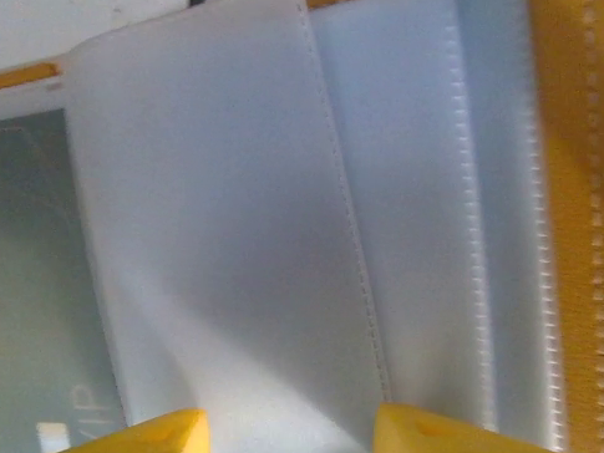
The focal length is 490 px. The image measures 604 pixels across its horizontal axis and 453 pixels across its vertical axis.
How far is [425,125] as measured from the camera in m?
0.08

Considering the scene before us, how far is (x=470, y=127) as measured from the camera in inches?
3.11

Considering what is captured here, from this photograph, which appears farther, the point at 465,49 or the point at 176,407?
the point at 176,407

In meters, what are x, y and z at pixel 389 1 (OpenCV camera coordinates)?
(0.014, -0.037, 0.083)

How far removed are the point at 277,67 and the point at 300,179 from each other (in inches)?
0.76

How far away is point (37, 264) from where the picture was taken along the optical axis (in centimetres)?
10.6

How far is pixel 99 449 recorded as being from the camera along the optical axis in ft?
0.23

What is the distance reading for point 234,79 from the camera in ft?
0.28

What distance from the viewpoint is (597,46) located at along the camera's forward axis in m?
0.07

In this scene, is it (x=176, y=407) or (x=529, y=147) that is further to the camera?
(x=176, y=407)

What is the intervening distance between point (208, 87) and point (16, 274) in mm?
63

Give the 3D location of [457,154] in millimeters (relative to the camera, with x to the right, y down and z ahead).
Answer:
(25, -11, 80)

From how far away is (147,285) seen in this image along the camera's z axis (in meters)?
0.10

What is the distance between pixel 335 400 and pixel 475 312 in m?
0.03

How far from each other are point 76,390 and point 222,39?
8.1 cm

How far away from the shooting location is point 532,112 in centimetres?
7.8

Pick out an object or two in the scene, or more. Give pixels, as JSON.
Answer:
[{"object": "clear sleeve leaf", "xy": [218, 237]}]

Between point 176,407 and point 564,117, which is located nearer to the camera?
point 564,117
